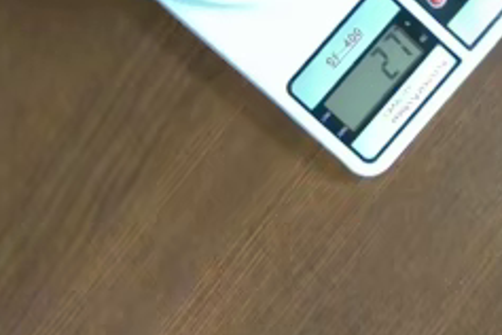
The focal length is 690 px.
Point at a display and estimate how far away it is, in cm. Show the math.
Pixel: (384, 66)
Edges: (340, 117), (409, 37)
Span in pixels = sqrt((409 - 340)**2 + (117 - 37)**2) = 106 px
True span ~ 5.1 cm
Depth = focal length * true span / span in pixels = 690 * 5.1 / 106 = 33.2 cm
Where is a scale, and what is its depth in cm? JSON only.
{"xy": [356, 18], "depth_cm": 32.7}
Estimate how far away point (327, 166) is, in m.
0.345
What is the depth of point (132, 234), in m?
0.345
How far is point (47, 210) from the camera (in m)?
0.346
